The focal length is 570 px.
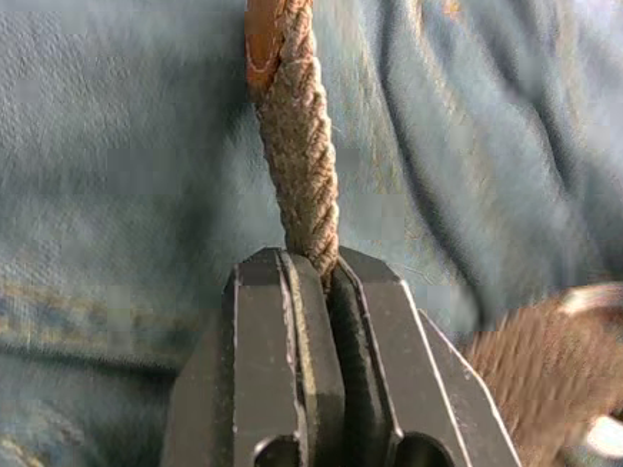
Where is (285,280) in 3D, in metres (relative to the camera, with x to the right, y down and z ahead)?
(-0.004, 0.006, 0.076)

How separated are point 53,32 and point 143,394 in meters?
0.066

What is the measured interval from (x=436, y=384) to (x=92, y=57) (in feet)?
0.270

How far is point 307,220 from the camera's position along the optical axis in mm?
83

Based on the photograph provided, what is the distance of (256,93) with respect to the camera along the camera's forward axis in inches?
3.76

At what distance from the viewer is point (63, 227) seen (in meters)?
0.090

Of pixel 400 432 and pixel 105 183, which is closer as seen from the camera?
pixel 400 432

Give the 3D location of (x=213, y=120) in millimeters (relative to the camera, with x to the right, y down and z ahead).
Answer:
(-20, -22, 112)

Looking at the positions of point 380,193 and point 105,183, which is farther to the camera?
point 380,193

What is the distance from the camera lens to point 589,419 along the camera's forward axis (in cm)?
10.3

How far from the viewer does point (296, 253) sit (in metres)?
0.085

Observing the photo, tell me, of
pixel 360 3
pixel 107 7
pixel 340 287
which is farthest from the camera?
pixel 360 3

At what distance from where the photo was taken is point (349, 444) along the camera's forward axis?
6.4 centimetres

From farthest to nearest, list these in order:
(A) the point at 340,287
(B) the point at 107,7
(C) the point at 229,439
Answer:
(B) the point at 107,7 → (A) the point at 340,287 → (C) the point at 229,439

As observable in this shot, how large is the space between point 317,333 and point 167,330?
34mm

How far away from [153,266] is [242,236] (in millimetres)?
20

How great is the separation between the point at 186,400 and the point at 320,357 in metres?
0.016

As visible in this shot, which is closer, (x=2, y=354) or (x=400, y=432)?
(x=400, y=432)

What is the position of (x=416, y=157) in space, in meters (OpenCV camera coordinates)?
(0.025, -0.018, 0.141)

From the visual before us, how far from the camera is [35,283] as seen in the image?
84 mm

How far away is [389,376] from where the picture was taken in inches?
2.45

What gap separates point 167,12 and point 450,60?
87mm

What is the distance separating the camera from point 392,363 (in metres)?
0.064
